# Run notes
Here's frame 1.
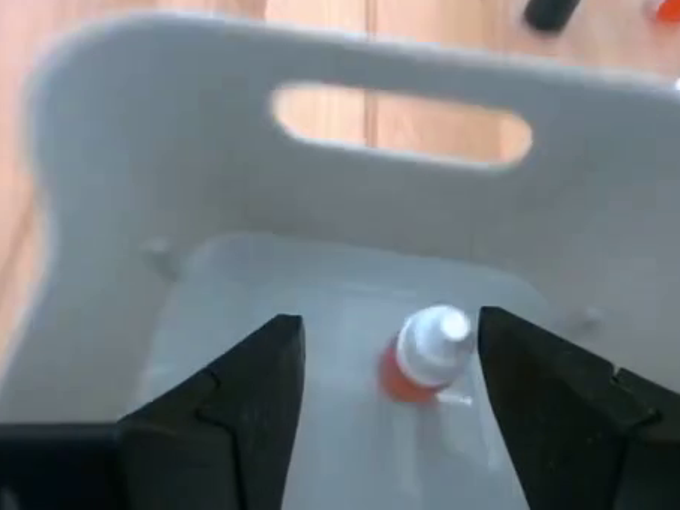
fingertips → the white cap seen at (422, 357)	1.0 centimeters
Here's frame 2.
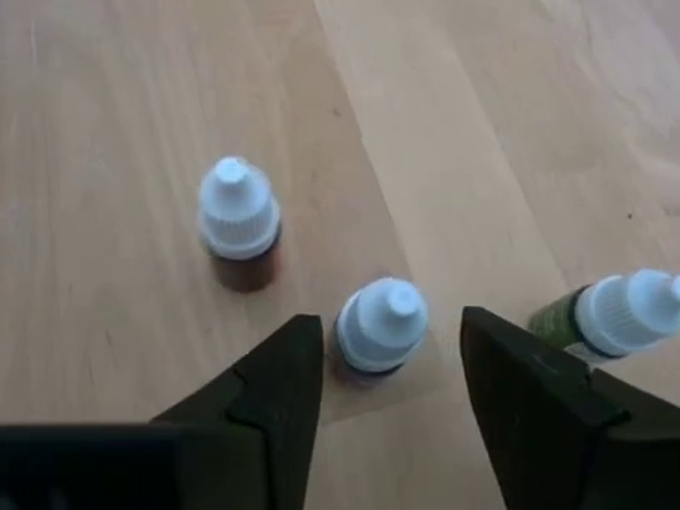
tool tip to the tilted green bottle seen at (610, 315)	4.7 centimeters
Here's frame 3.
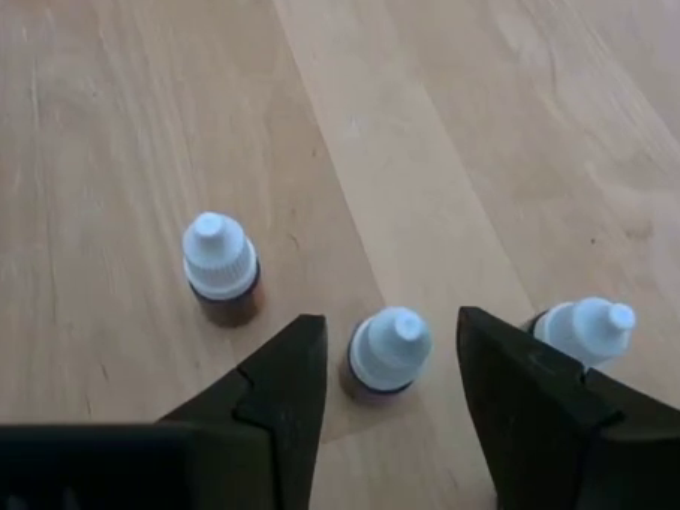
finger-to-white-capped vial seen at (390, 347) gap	0.7 centimeters
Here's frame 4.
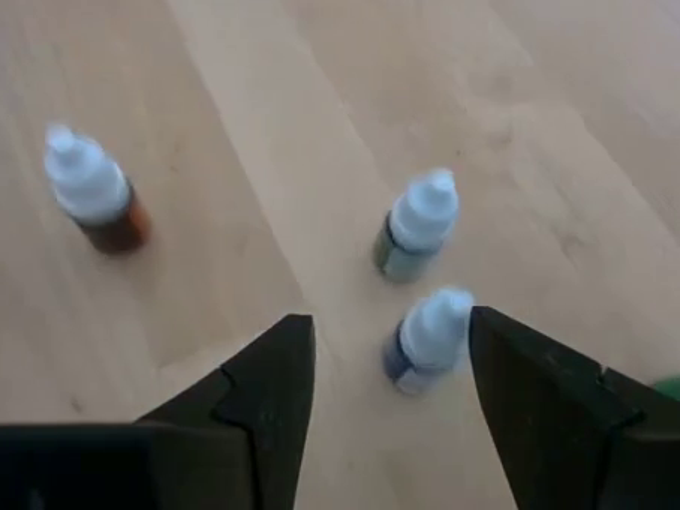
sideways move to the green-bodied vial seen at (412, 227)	0.7 centimeters to the right
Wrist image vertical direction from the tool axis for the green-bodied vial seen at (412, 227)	up
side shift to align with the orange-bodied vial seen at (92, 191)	7.5 centimeters to the left
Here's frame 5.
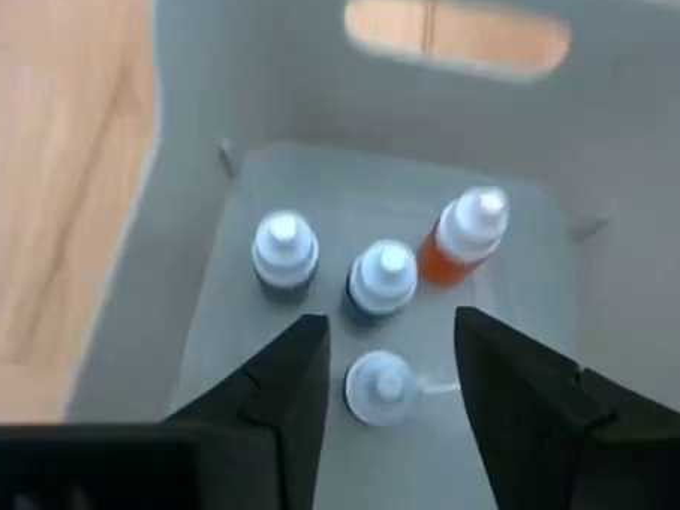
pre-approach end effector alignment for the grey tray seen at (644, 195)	7.3 centimeters to the right, then 2.2 centimeters up
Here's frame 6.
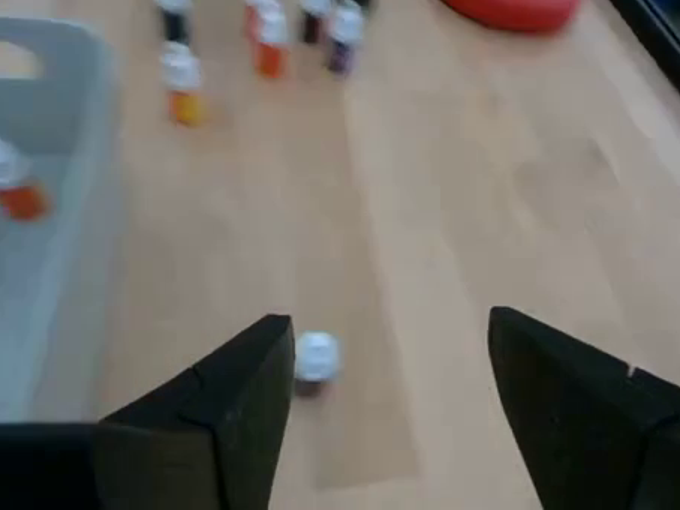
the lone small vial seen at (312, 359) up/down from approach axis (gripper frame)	5.0 centimeters down
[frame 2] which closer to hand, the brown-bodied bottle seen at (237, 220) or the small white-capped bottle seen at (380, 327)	the small white-capped bottle
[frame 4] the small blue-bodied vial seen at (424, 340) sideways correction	0.8 centimeters to the right
